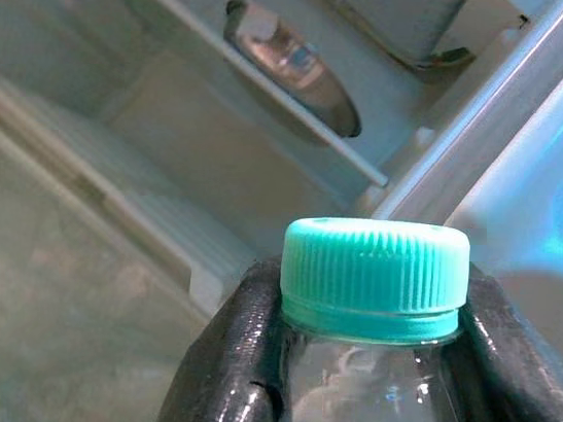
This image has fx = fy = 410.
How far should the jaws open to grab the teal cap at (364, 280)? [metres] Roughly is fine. Approximately 0.02 metres.
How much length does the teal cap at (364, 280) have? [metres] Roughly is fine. It's about 0.03 metres long.
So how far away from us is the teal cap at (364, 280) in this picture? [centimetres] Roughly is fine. Depth: 6 centimetres.
